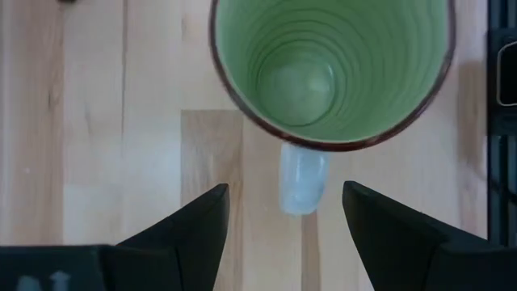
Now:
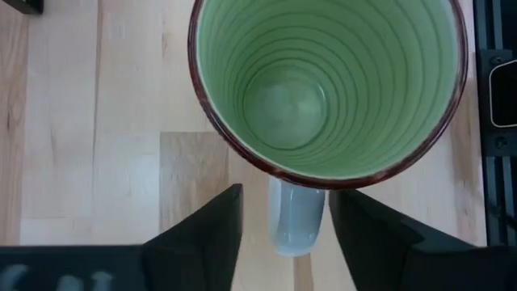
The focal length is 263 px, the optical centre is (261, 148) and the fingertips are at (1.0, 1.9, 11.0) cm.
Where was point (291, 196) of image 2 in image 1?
[298, 159]
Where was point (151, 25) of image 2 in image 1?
[172, 10]
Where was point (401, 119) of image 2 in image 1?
[395, 94]
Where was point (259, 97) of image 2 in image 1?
[273, 76]
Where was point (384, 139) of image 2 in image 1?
[379, 112]
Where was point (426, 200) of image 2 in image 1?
[429, 176]
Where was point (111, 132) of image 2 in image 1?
[139, 109]
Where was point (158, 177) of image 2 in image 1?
[180, 151]
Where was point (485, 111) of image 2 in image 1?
[492, 91]
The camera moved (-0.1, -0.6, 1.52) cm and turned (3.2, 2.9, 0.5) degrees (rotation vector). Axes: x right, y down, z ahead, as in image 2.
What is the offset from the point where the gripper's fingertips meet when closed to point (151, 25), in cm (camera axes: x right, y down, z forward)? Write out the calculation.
In image 1: (172, 10)
Lens distortion: small
Without the rotation = (172, 10) rotated by (-3.2, -2.9, -0.5) degrees = (158, 27)
Disparity in x = 158 - 151 = 7 px, too small to triangulate
Estimated depth: about 18.0 cm
Right of the camera = (x - centre x) * depth / focal length = (151 - 261) * 18.0 / 263 = -7.5 cm
Down from the camera = (y - centre y) * depth / focal length = (25 - 148) * 18.0 / 263 = -8.4 cm
Offset = (right, down, depth) - fingertips = (-7.5, -8.4, 18.0) - (1.0, 1.9, 11.0) = (-8.5, -10.3, 7.0) cm
Would closing now pinch that exact spot? no
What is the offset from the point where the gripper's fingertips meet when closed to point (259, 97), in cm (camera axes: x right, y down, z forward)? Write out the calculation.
In image 1: (273, 76)
Lens distortion: small
Without the rotation = (273, 76) rotated by (-3.2, -2.9, -0.5) degrees = (259, 92)
Disparity in y = 92 - 97 = -5 px, too small to triangulate
Estimated depth: about 16.8 cm
Right of the camera = (x - centre x) * depth / focal length = (259 - 261) * 16.8 / 263 = -0.1 cm
Down from the camera = (y - centre y) * depth / focal length = (97 - 148) * 16.8 / 263 = -3.3 cm
Offset = (right, down, depth) - fingertips = (-0.1, -3.3, 16.8) - (1.0, 1.9, 11.0) = (-1.1, -5.2, 5.8) cm
Would closing now pinch that exact spot? no
